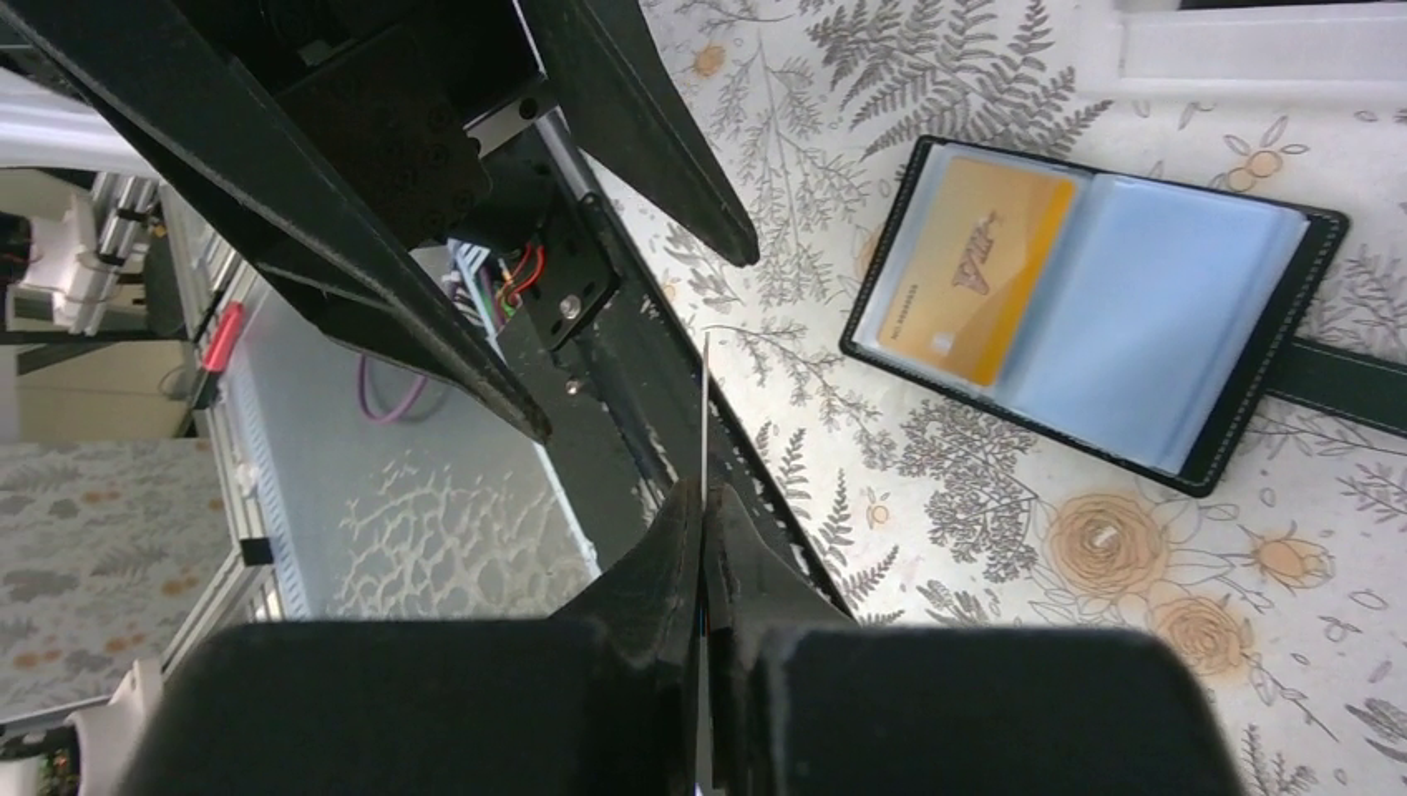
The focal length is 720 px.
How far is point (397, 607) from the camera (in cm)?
54.9
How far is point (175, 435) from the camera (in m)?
2.464
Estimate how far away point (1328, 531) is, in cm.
23.1
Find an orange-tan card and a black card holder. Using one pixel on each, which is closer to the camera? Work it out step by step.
Orange-tan card: pixel (999, 211), depth: about 29.0 cm
Black card holder: pixel (1193, 480), depth: about 24.8 cm
Comparison: 24.8 < 29.0
Answer: black card holder
